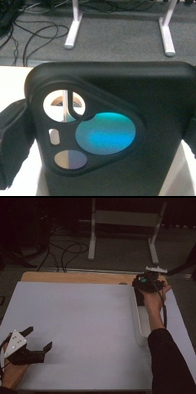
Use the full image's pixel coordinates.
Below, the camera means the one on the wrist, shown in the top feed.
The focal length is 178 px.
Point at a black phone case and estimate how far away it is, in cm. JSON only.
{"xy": [113, 135], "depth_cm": 8.6}
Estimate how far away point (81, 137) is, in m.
0.087
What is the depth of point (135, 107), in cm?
7.8
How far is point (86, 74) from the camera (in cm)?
7.3
